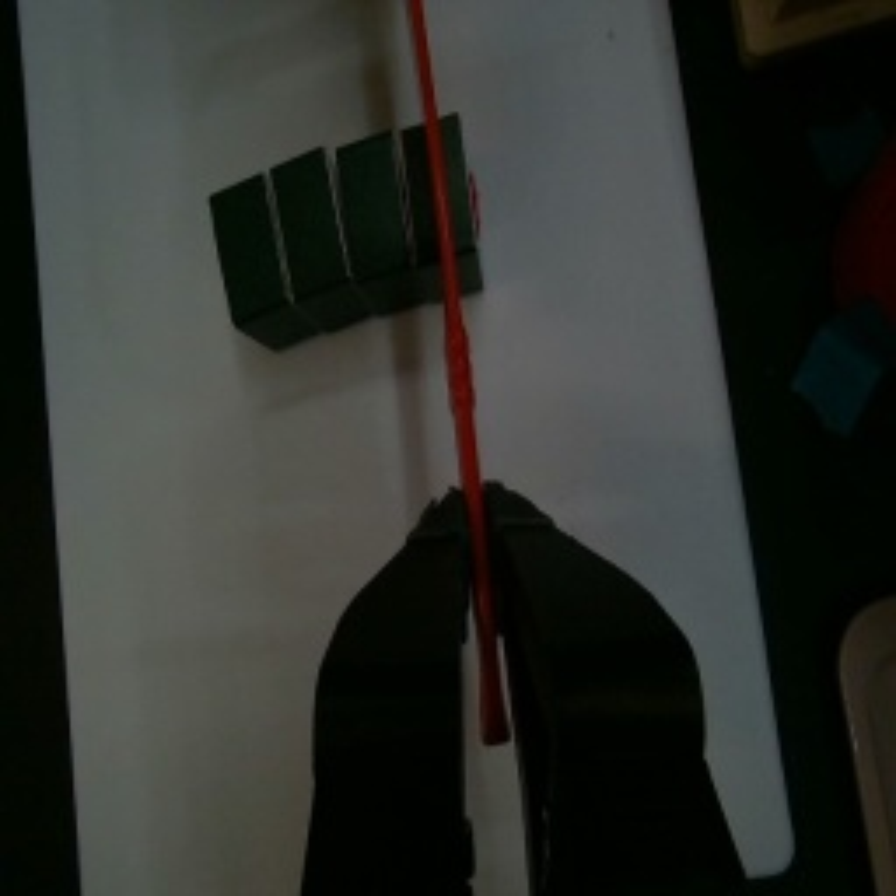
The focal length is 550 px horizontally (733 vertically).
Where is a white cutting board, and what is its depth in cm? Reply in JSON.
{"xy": [222, 502], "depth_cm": 21.9}
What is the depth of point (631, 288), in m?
0.21
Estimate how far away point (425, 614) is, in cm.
8.6
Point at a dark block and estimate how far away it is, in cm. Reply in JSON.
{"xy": [323, 285], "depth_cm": 17.8}
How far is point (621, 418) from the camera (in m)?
0.20
